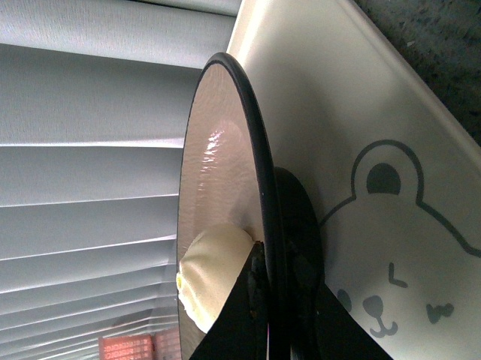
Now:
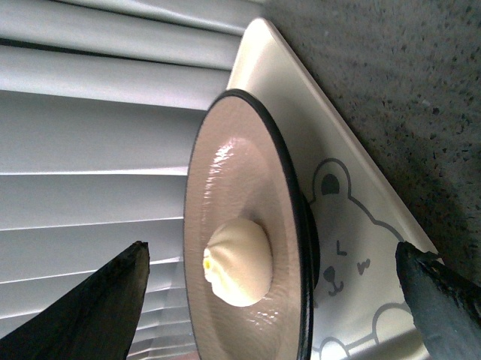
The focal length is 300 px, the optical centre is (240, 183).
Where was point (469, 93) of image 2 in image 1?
out of view
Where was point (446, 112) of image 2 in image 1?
out of view
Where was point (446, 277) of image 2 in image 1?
on the gripper
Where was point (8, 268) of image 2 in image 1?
out of view
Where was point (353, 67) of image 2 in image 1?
out of view
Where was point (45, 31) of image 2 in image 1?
out of view
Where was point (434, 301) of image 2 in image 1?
on the gripper
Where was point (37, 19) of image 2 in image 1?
out of view
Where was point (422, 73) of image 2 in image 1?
out of view
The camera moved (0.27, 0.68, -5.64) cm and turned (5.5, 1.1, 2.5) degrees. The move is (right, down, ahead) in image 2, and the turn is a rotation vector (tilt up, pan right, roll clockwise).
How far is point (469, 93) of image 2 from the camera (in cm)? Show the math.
Same point in image 1: out of view, so can't triangulate
Depth by eye: about 10.7 cm
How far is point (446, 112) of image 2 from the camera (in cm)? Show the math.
Same point in image 1: out of view, so can't triangulate
Depth by eye: about 11.4 cm
